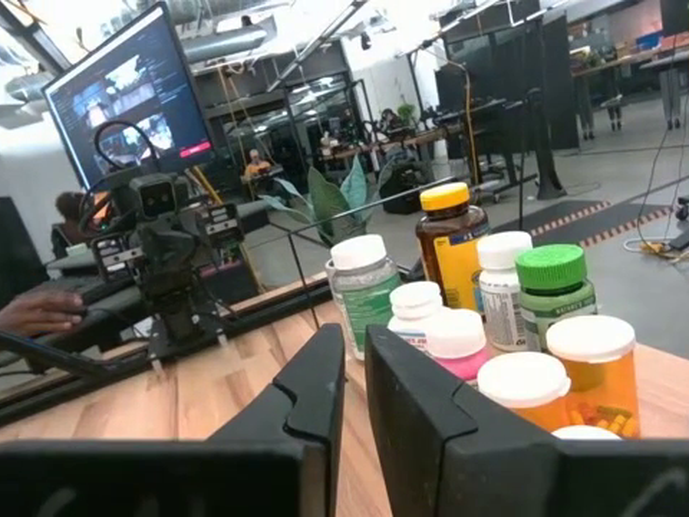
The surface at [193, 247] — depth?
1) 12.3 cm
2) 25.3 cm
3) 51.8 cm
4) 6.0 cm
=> 3
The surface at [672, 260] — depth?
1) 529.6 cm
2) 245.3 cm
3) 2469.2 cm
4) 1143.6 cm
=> 2
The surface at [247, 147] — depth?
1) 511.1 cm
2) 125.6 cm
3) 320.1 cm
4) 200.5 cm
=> 1
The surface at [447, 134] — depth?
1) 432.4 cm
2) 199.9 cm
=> 1
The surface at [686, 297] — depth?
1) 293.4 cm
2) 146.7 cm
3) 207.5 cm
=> 3
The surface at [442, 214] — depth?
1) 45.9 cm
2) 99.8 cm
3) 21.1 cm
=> 1
